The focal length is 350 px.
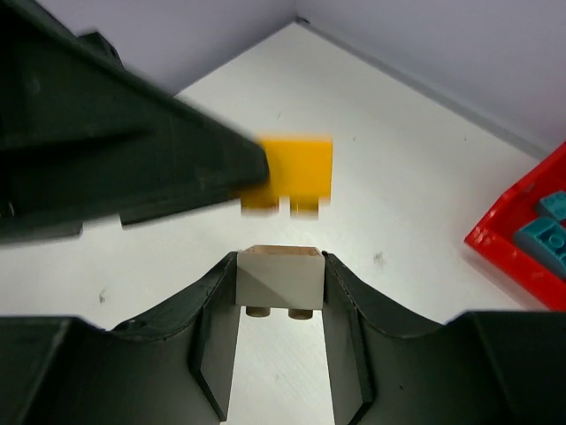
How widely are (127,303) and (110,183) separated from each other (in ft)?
1.283

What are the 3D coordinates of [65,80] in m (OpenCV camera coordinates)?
(-0.060, -0.037, 0.097)

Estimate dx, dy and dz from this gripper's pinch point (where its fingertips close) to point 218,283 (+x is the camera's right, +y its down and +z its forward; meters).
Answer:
(-0.018, 0.001, -0.044)

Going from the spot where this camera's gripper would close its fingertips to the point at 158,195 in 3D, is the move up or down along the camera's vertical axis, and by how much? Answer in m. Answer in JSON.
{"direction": "up", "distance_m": 0.025}

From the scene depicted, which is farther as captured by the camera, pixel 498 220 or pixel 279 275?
pixel 498 220

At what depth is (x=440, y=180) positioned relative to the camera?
465 mm

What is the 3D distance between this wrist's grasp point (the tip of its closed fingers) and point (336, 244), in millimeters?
299

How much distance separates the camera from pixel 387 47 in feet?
1.989

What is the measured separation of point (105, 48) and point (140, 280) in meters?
0.346

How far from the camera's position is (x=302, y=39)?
0.679 metres

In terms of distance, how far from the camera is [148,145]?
10.0 cm

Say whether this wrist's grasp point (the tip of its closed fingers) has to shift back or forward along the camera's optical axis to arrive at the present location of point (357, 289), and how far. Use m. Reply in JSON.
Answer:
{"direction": "back", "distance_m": 0.050}

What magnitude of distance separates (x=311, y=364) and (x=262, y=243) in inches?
6.28

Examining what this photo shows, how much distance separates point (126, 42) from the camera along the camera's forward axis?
58.7cm

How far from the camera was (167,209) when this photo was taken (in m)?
0.100

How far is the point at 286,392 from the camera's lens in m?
0.359

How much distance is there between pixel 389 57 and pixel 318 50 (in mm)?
131

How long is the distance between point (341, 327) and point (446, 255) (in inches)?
14.53

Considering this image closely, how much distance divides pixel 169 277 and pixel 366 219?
0.266 meters

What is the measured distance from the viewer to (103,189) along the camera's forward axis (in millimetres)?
98

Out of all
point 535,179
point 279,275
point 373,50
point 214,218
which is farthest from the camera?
point 373,50

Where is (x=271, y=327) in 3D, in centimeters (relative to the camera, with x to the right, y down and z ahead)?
(-0.9, 13.2, 39.7)

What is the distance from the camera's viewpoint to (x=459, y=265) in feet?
1.318

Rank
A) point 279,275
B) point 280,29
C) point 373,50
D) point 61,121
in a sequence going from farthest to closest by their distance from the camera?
point 280,29
point 373,50
point 279,275
point 61,121

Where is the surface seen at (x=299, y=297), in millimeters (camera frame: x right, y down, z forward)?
(7, 30, 122)

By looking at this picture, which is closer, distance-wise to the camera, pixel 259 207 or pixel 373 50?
pixel 259 207
